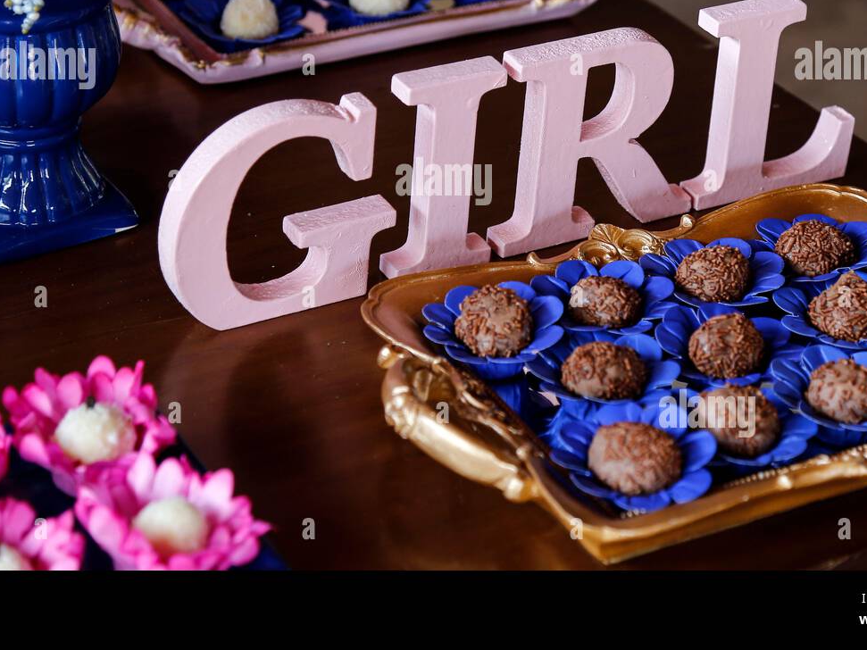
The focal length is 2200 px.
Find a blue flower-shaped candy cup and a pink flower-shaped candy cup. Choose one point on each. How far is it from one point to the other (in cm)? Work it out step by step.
Blue flower-shaped candy cup: at (646, 415), depth ≈ 79.7 cm
Pink flower-shaped candy cup: at (157, 484), depth ≈ 75.7 cm
Offset in the image plane ≈ 17.3 cm
Depth offset = 79.7 − 75.7 = 4.0 cm
Total distance = √(offset in the image plane² + depth offset²) = √(17.3² + 4.0²) = 17.8 cm
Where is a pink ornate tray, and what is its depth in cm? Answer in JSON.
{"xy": [396, 32], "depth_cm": 108.7}
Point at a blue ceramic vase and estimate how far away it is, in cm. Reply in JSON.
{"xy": [26, 121], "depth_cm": 90.2}
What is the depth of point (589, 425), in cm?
79.7
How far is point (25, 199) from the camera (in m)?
0.925
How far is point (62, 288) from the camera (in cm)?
90.2
